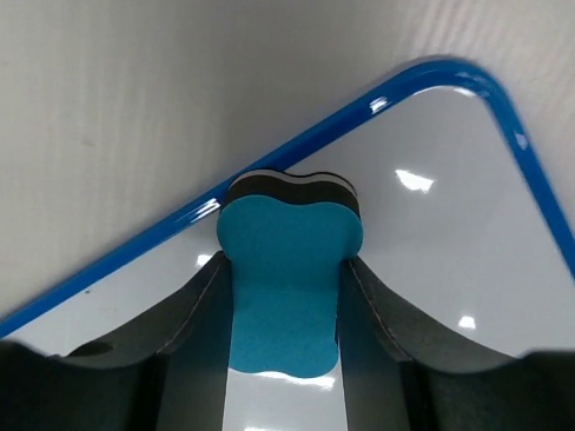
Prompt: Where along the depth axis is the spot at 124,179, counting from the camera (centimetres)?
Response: Around 14.7 cm.

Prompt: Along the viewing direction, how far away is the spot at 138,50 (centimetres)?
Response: It's about 12.4 cm away.

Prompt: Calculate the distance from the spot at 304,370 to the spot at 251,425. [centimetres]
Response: 8.2 cm or so.

